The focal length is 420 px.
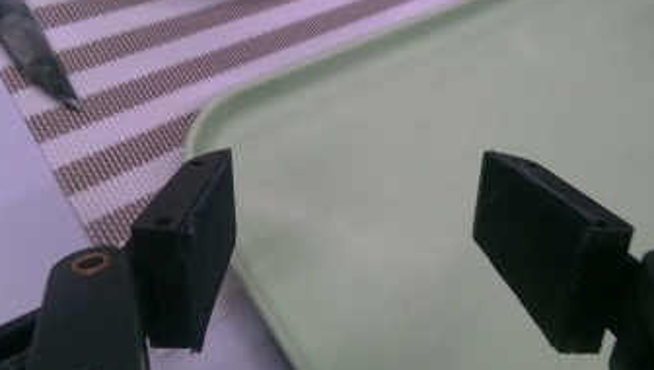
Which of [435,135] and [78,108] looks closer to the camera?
[78,108]

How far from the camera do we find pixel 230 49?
180 mm

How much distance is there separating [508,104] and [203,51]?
15.0 cm

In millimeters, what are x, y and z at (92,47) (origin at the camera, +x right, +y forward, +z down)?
(-92, 160, -54)

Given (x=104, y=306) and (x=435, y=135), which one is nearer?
(x=104, y=306)

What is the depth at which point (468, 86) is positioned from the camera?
21.1 centimetres

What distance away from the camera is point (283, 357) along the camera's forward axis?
138 mm

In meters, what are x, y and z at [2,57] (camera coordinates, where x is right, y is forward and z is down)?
(-0.118, 0.148, -0.046)

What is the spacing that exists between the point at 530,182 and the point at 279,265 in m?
0.089

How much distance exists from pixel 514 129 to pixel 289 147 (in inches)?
4.56

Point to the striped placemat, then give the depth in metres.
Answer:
(123,49), 0.164 metres

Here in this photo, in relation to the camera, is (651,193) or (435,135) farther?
(651,193)

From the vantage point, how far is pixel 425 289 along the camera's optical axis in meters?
0.160

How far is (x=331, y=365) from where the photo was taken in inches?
5.47

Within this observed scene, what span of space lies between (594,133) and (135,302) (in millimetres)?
242

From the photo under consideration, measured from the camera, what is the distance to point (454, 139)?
0.637ft

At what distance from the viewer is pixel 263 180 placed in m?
0.158

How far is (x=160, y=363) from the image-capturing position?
0.126 meters
